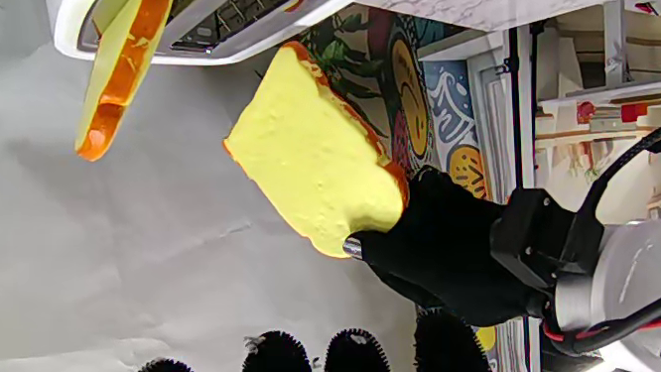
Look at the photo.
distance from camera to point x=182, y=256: 917 millimetres
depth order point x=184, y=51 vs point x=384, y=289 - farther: point x=384, y=289
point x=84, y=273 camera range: 847 millimetres
